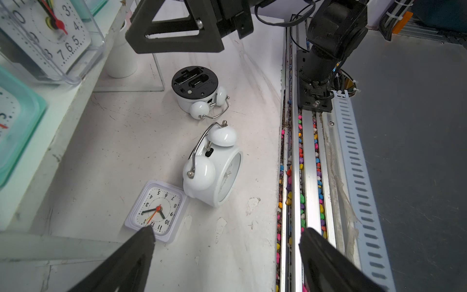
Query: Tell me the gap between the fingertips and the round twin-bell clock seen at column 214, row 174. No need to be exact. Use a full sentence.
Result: The round twin-bell clock seen at column 214, row 174 sits 3 inches from the gripper's fingertips.
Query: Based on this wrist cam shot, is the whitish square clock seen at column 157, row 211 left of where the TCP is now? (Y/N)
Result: Y.
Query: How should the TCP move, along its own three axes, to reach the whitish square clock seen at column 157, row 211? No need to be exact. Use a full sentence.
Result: You'd move 4 inches to the left, 3 inches down and 4 inches forward.
